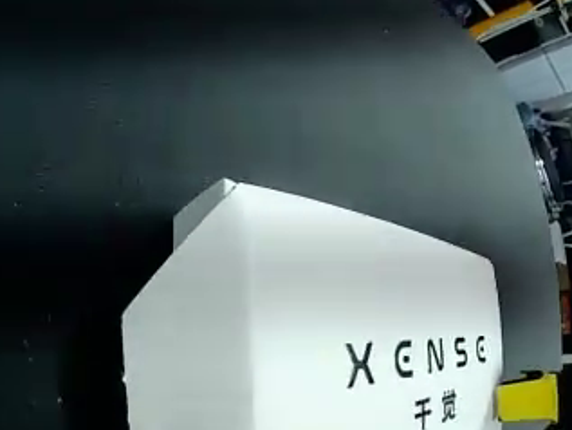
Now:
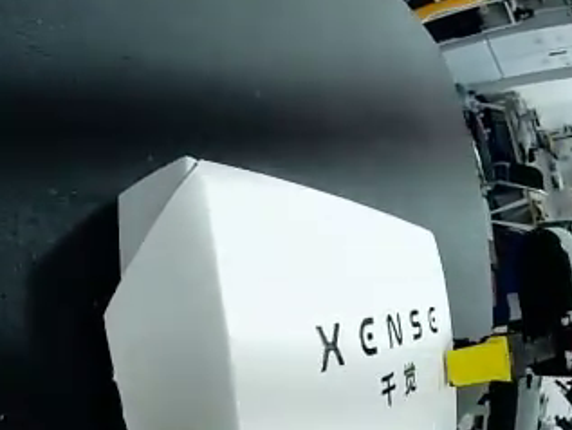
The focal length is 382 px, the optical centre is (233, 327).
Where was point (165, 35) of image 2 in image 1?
[213, 75]
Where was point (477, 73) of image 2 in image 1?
[539, 90]
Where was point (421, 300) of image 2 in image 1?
[468, 328]
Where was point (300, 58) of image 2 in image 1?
[348, 89]
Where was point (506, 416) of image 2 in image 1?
out of view
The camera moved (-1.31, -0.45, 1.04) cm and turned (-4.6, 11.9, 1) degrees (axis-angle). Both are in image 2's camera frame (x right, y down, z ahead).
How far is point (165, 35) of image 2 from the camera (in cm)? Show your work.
Match in image 1: (213, 75)
Lens distortion: too large to triangulate
Depth ≈ 13.6 cm
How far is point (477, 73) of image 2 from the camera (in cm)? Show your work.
Match in image 1: (539, 90)
Lens distortion: too large to triangulate
Depth ≈ 285.9 cm
